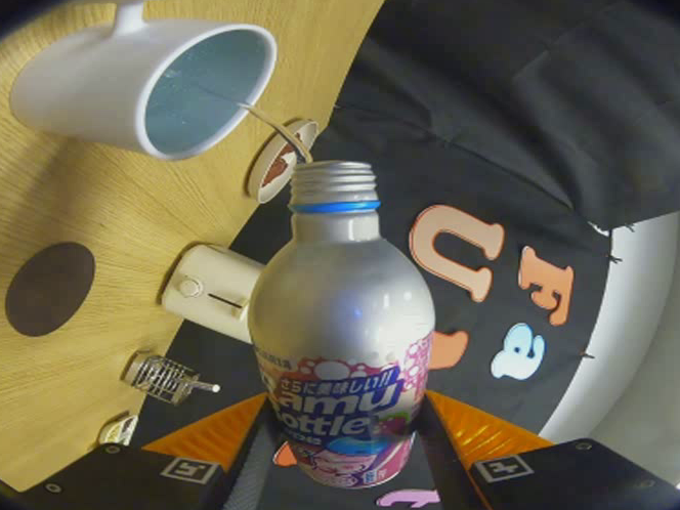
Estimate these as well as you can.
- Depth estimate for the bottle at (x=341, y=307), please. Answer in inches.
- I'd say 3.7 inches.
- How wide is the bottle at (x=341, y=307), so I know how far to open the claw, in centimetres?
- I'd estimate 6.0 centimetres.
